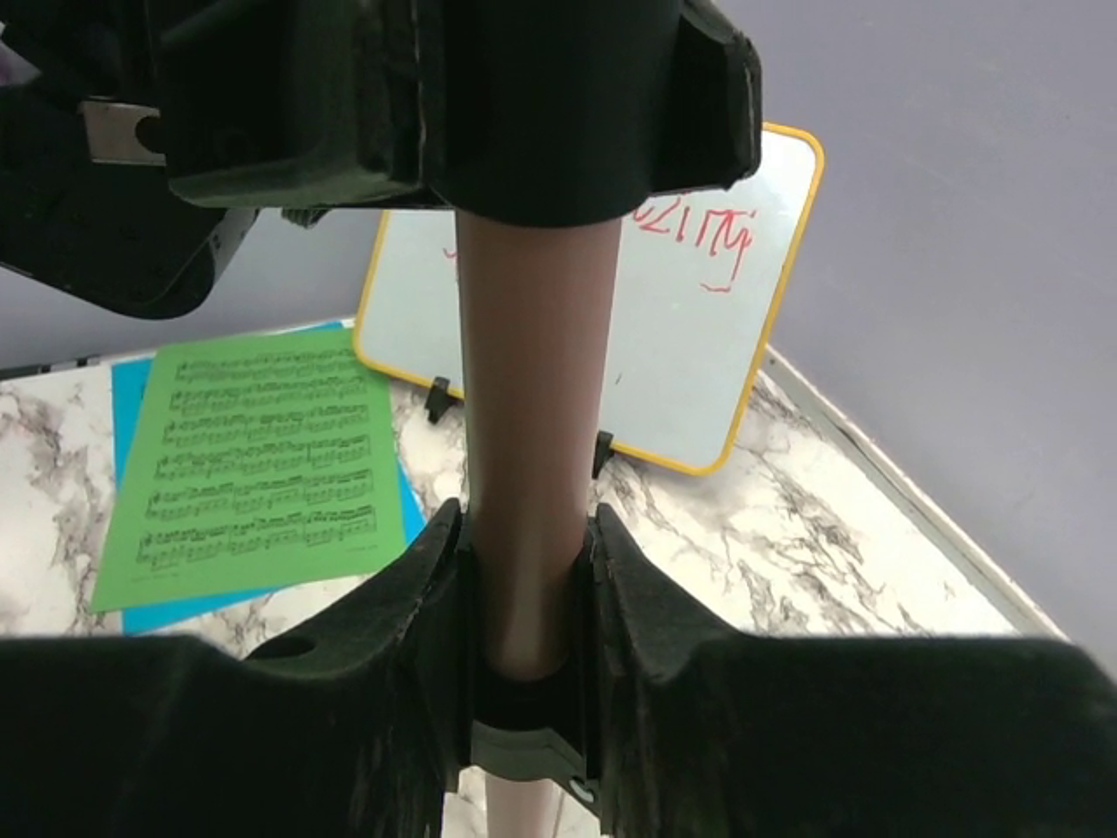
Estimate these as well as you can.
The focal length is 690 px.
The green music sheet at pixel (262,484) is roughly 20 cm across.
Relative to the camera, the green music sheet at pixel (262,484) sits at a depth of 54 cm.
